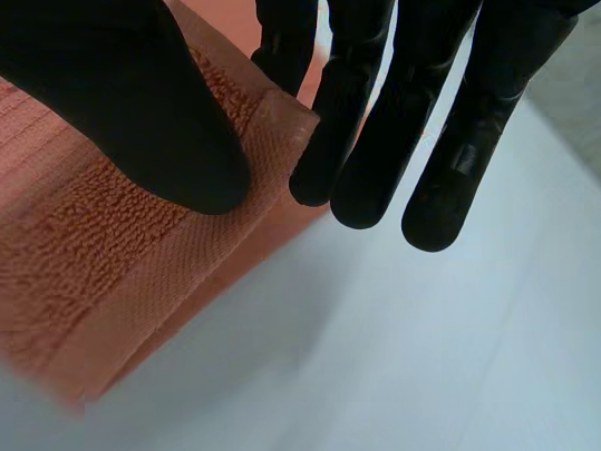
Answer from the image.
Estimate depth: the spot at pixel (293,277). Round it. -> 9in.
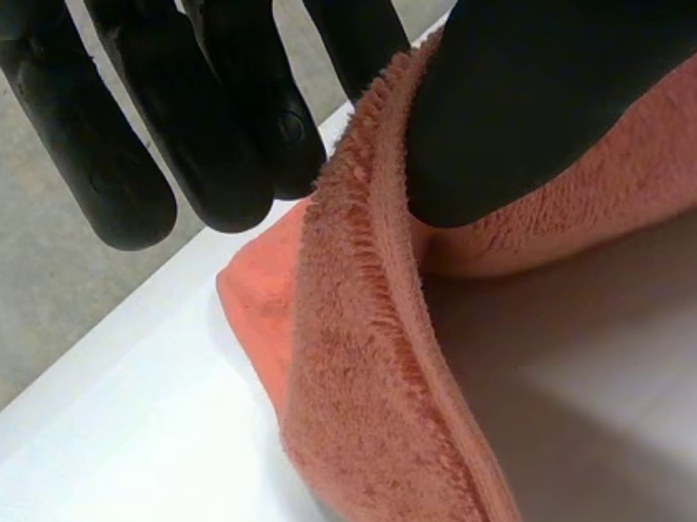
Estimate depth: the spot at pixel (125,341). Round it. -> 22in.
